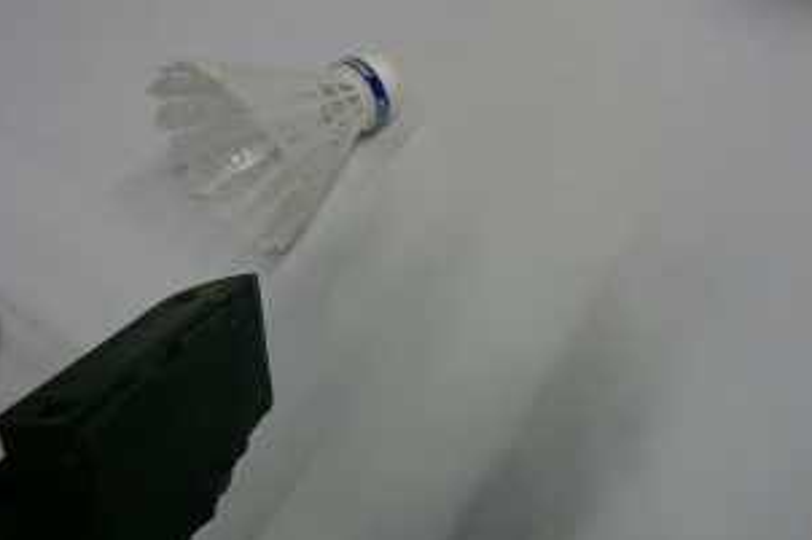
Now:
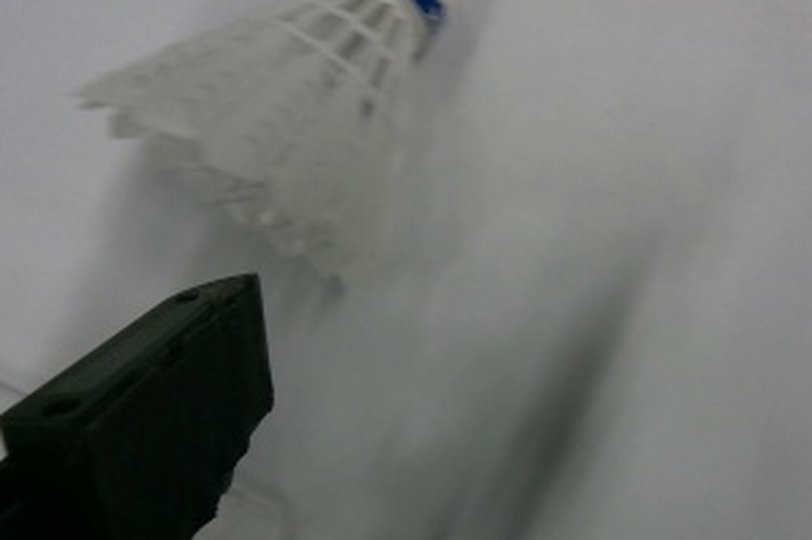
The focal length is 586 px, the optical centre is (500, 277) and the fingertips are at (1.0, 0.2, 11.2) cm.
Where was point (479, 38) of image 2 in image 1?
[410, 137]
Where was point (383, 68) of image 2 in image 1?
[347, 130]
